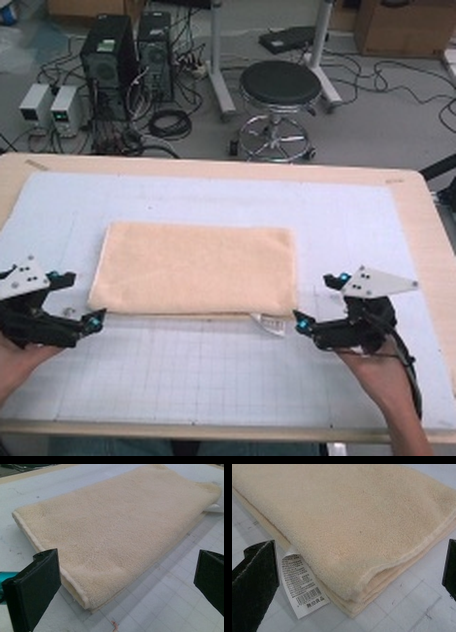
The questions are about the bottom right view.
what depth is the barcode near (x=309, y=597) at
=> approximately 172 mm
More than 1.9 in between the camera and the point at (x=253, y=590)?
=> yes
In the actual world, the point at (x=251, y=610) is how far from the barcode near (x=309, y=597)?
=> approximately 98 mm
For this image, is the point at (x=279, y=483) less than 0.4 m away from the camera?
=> yes
